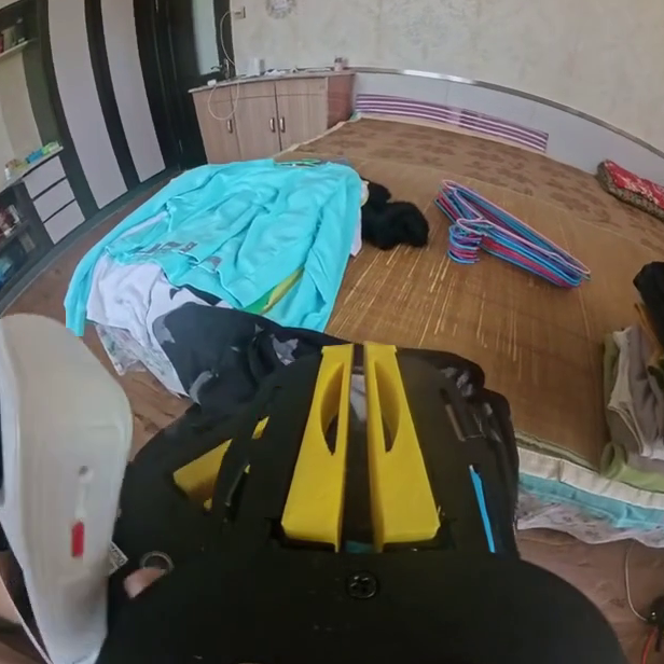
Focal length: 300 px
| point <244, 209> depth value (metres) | 0.81 |
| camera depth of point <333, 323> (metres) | 0.61 |
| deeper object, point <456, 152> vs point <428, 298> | point <456, 152> |
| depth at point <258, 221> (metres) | 0.72 |
